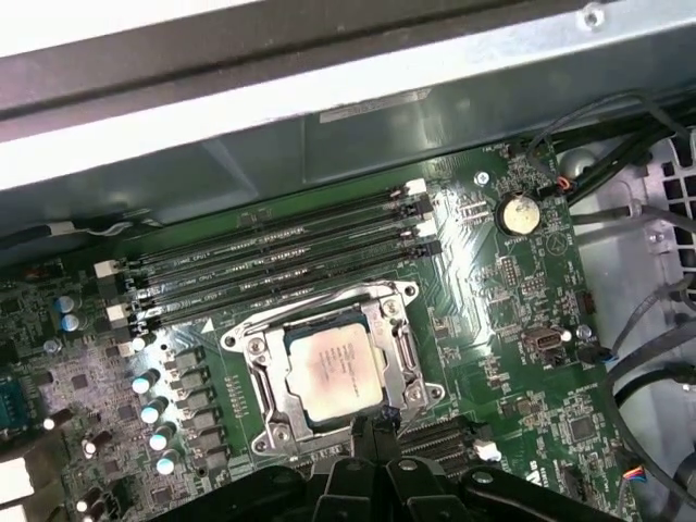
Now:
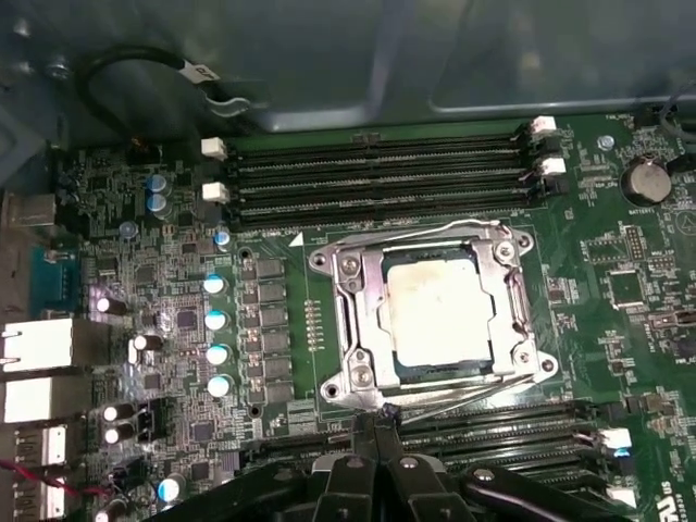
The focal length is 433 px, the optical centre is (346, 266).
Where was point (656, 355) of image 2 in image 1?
[527, 366]
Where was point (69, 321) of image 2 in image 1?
[21, 460]
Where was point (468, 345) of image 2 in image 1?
[366, 394]
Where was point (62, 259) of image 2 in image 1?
[1, 385]
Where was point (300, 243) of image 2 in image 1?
[211, 328]
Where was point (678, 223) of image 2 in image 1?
[548, 246]
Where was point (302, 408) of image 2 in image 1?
[240, 462]
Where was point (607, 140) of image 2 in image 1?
[482, 177]
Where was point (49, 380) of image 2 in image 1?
[19, 505]
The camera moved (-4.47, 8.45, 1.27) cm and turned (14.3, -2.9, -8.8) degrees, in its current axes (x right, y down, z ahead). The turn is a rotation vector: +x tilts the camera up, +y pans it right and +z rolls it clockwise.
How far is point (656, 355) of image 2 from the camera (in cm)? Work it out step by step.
Same point in image 1: (527, 366)
Lens distortion: small
Without the rotation = (527, 366) rotated by (-14.3, 2.9, 8.8) degrees = (546, 527)
Disparity in y = 527 - 355 = 172 px
Pixels from centre = 527 - 266 = 261 px
Depth = (focal length * move down - pixels from centre * move ahead) / disparity = (433 * 8.45 - 261 * 1.27) / 172 = (3658.85 - 331.47) / 172 = 3327.38 / 172 = 19.3 cm
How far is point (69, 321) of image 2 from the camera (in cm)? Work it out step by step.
Same point in image 1: (21, 460)
Lens distortion: small
Without the rotation = (21, 460) rotated by (-14.3, 2.9, 8.8) degrees = (-25, 537)
Disparity in y = 537 - 321 = 216 px
Pixels from centre = 537 - 266 = 271 px
Depth = (focal length * move down - pixels from centre * move ahead) / disparity = (433 * 8.45 - 271 * 1.27) / 216 = (3658.85 - 344.17) / 216 = 3314.68 / 216 = 15.3 cm
